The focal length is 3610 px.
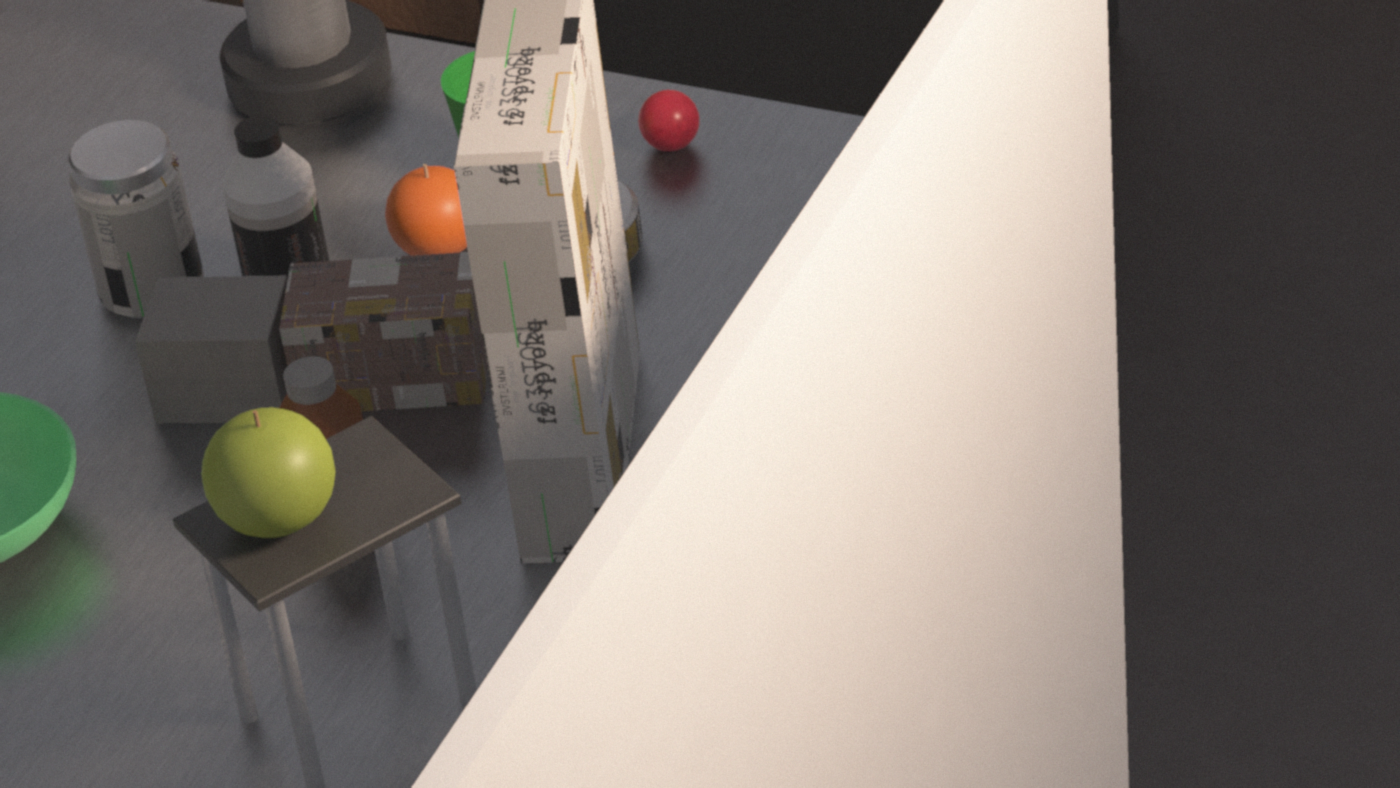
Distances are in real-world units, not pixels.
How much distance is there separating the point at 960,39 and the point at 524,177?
29.6 cm

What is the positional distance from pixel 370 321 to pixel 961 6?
429 mm

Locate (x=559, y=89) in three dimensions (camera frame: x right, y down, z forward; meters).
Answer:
(-0.080, -0.174, 2.062)

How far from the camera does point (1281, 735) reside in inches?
127.97

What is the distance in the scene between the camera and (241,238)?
2394 millimetres

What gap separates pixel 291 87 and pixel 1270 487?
1.302 m

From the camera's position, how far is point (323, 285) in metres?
2.318

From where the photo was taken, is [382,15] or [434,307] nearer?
[434,307]

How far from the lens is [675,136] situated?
8.200ft

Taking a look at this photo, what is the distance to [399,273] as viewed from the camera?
2.321 m

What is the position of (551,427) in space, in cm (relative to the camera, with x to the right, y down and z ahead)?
(-8.8, 2.0, 213.1)

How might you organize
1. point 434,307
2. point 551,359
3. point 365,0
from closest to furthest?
1. point 551,359
2. point 434,307
3. point 365,0

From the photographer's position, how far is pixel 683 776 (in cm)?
195.7

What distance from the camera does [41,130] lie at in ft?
8.592

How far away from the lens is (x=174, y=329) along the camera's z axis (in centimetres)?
230.4

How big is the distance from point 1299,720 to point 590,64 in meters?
1.354

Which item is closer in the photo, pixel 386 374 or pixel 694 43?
pixel 386 374

